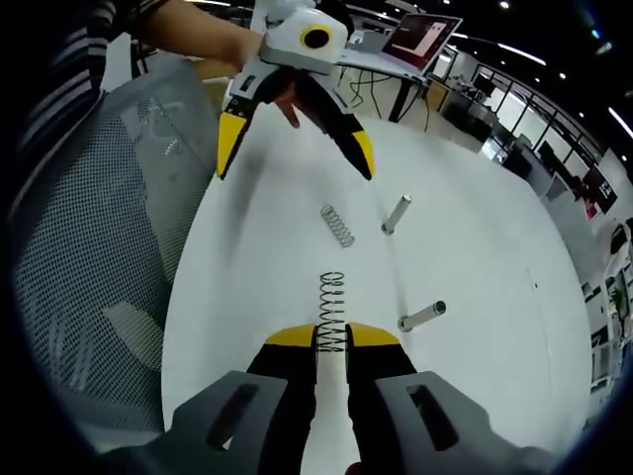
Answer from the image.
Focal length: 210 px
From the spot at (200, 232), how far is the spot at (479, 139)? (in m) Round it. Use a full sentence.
The spot at (200, 232) and the spot at (479, 139) are 5.40 meters apart.

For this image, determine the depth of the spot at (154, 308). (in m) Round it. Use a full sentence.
The spot at (154, 308) has a depth from the camera of 0.16 meters.

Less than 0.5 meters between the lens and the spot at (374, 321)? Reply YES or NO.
YES

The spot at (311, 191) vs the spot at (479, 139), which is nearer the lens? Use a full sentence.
Looking at the spot at (311, 191) and the spot at (479, 139), the camera sits closer to the spot at (311, 191).

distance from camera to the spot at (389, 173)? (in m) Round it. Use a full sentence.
Looking through the camera, the spot at (389, 173) is about 0.33 meters away.

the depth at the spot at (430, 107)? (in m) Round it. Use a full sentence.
The z-distance from the camera to the spot at (430, 107) is 3.73 meters.

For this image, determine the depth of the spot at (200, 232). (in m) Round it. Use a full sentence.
The spot at (200, 232) is at a depth of 0.20 meters.

